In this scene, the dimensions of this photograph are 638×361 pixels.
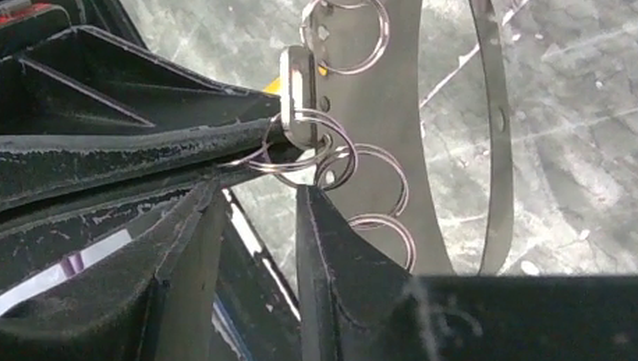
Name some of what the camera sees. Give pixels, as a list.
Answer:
- brass-yellow key (273, 87)
- split ring (321, 156)
- keyring (495, 88)

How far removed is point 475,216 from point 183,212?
0.182 m

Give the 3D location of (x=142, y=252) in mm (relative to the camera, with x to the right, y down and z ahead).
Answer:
(-28, 12, 97)

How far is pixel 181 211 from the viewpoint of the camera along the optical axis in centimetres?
11.9

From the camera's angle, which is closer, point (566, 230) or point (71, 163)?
point (71, 163)

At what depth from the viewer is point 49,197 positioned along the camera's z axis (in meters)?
0.139

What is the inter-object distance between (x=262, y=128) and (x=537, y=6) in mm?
144

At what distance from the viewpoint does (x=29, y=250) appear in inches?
5.63

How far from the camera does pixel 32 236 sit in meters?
0.141

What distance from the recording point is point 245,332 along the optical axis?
15.48 inches

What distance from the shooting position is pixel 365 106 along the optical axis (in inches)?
6.41

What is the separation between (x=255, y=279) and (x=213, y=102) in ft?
0.773

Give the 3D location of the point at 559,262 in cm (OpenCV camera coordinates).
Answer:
(9.6, 3.2, 25.4)

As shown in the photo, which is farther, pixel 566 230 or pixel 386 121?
pixel 566 230

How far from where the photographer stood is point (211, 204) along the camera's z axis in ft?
0.425

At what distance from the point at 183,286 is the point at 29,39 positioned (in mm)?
109

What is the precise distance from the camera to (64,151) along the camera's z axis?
135 millimetres

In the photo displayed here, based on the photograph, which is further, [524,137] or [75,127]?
[524,137]
